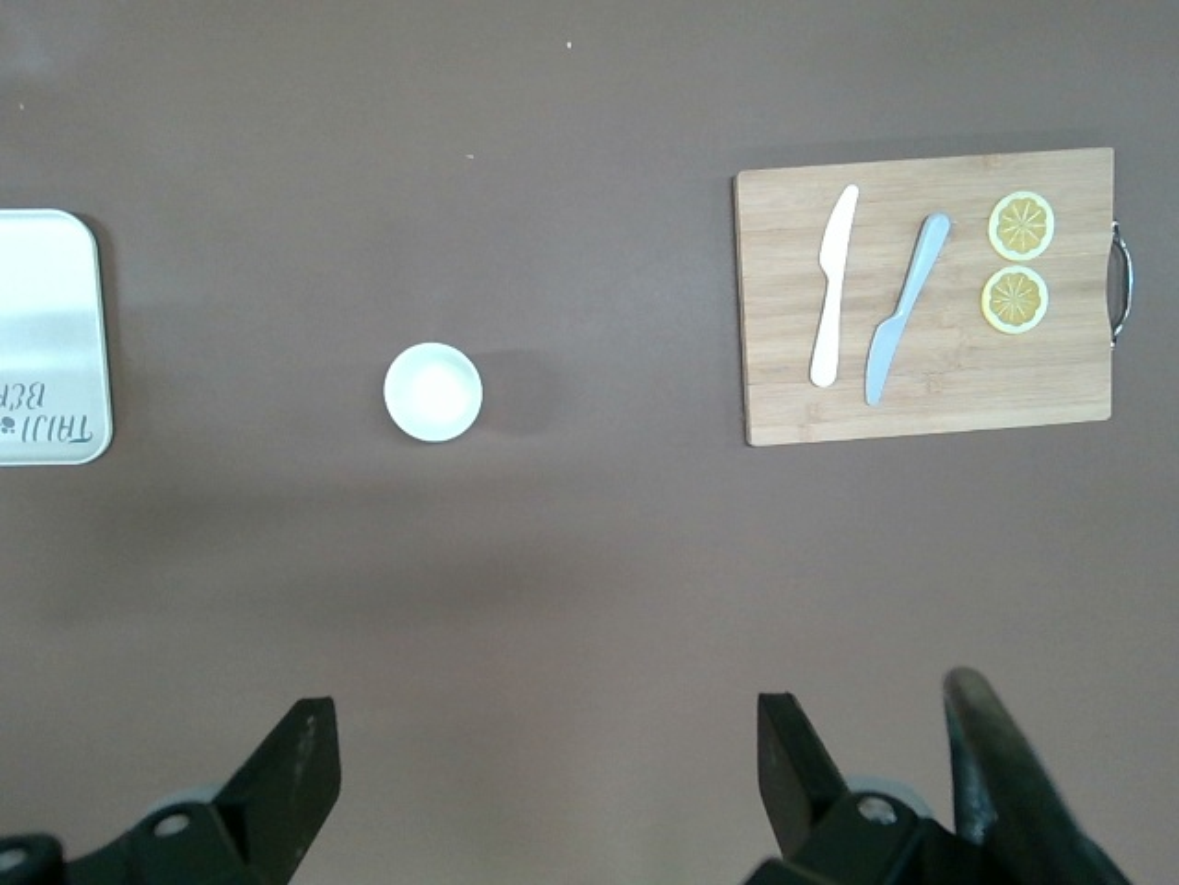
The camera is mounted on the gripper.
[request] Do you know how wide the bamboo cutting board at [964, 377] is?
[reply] about 328 millimeters
